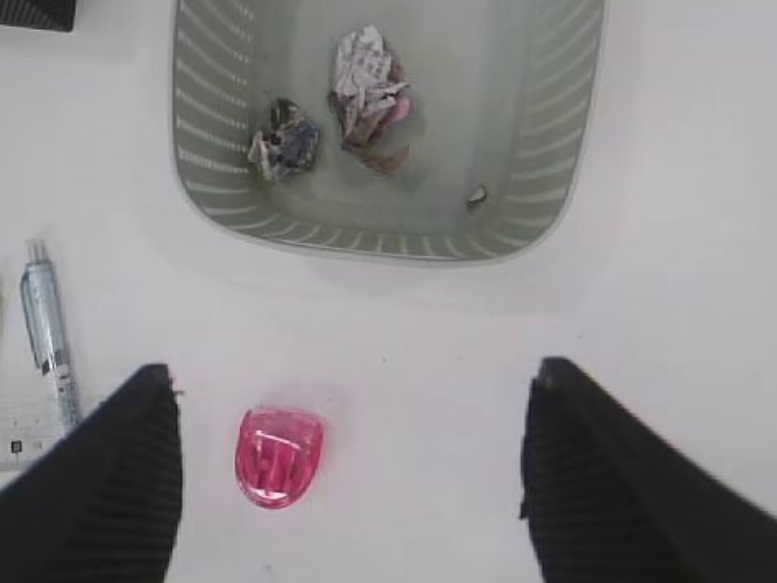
[request] How far is the pink sharpener from my fingertips?
[reply] 251 mm
